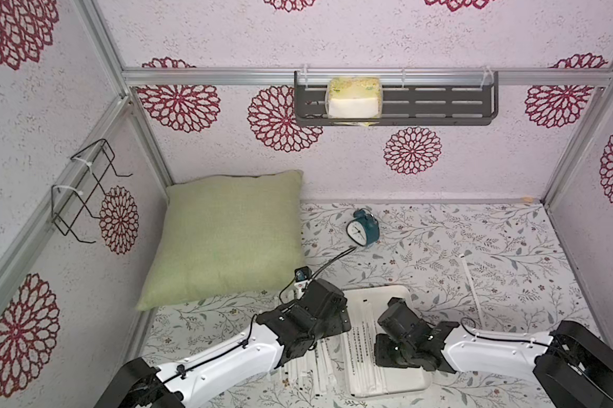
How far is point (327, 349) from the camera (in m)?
0.927
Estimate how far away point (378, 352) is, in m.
0.810
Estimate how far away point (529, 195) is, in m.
1.280
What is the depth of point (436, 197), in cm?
128.4
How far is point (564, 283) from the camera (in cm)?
105.2
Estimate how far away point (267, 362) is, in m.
0.574
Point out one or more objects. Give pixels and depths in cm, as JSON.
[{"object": "teal alarm clock", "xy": [364, 227], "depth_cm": 108.3}, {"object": "yellow sponge block", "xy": [352, 98], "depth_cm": 92.3}]
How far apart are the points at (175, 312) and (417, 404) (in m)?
0.629
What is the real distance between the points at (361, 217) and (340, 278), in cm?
18.1
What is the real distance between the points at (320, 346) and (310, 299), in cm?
30.6
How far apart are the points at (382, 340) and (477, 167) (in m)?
0.659
